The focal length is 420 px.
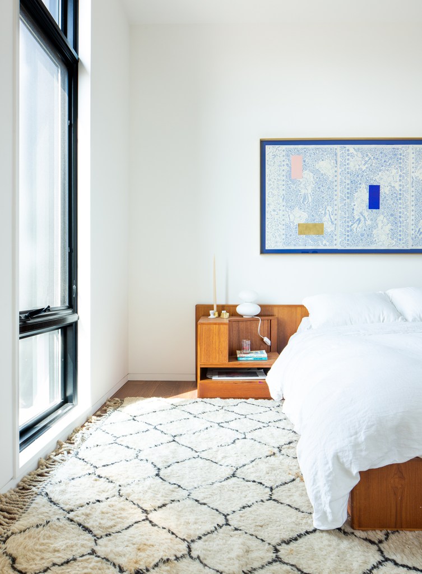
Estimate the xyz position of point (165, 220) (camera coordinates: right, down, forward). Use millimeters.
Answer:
(-394, -575, 3574)

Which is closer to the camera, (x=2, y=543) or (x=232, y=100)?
(x=2, y=543)

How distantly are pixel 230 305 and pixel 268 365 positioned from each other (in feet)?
2.21

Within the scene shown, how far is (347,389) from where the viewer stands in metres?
1.58

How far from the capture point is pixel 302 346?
256 centimetres

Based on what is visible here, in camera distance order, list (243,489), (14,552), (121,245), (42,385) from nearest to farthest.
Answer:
(14,552), (243,489), (42,385), (121,245)

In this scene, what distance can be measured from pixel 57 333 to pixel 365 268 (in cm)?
250

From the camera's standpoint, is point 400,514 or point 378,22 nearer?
point 400,514

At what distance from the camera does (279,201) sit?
3.52 m

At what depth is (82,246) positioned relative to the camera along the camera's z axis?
2602 mm

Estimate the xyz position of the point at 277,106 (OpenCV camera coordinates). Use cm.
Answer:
(56, -154, 355)

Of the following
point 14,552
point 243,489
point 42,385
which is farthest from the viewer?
point 42,385

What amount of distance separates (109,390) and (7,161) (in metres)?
1.87

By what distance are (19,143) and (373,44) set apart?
314 cm

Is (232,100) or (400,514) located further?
(232,100)

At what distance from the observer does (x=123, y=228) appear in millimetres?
3398

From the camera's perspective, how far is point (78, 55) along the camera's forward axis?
8.48 feet

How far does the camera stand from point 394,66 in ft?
11.6

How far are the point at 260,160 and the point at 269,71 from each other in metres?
0.77

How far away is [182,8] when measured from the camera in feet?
11.0

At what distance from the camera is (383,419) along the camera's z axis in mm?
1418

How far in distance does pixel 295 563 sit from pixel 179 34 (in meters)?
3.82

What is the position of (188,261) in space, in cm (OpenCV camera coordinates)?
(-19, -22, 357)
